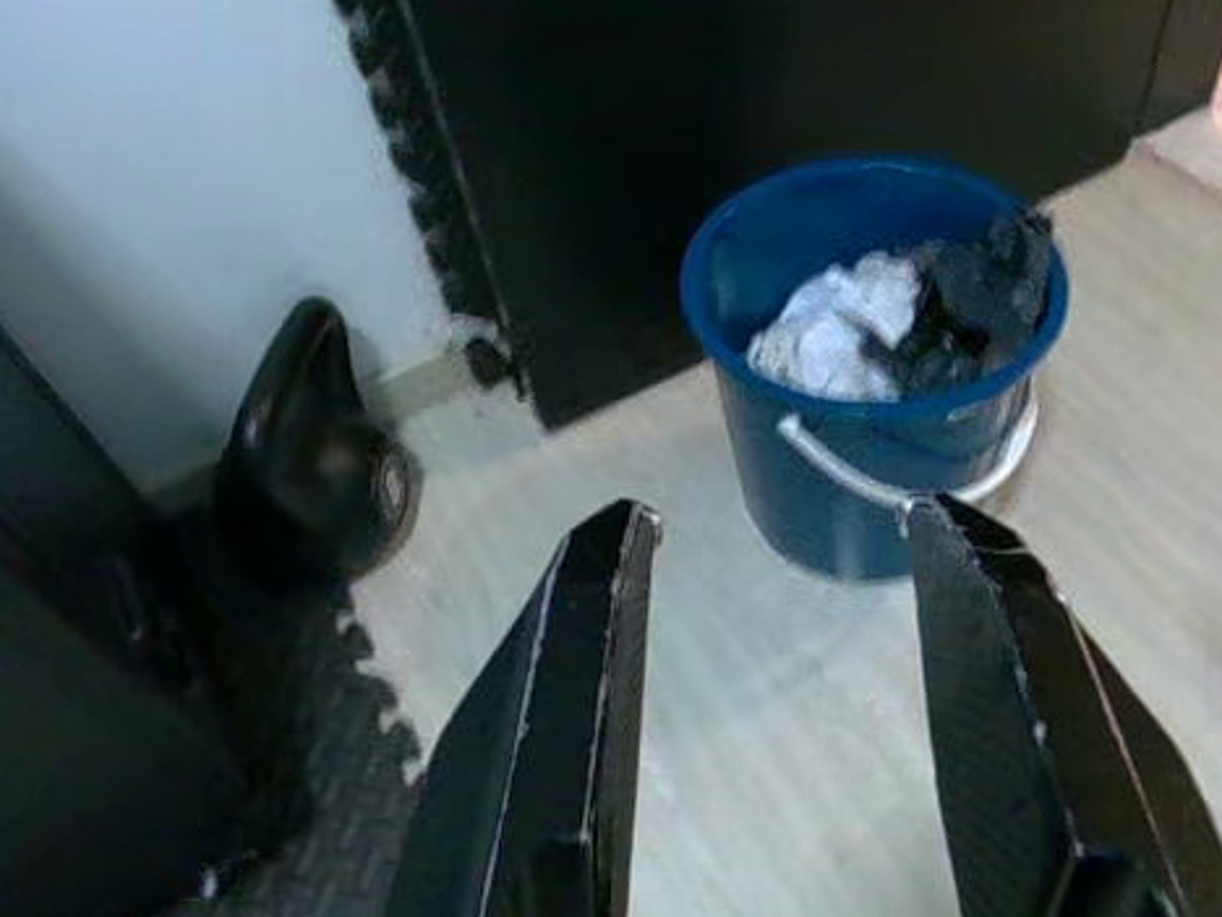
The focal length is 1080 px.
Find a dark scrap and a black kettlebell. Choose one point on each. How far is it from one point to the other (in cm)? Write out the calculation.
Dark scrap: pixel (983, 286), depth ~ 87.3 cm
Black kettlebell: pixel (309, 440), depth ~ 91.4 cm
Difference in the image plane ~ 57.8 cm
Depth difference = 91.4 - 87.3 = 4.1 cm
Straight-line distance = sqrt(difference in the image plane**2 + depth difference**2) = sqrt(57.8**2 + 4.1**2) = 57.9 cm
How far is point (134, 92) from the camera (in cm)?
82.6
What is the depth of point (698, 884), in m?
0.82
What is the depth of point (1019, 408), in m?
0.85
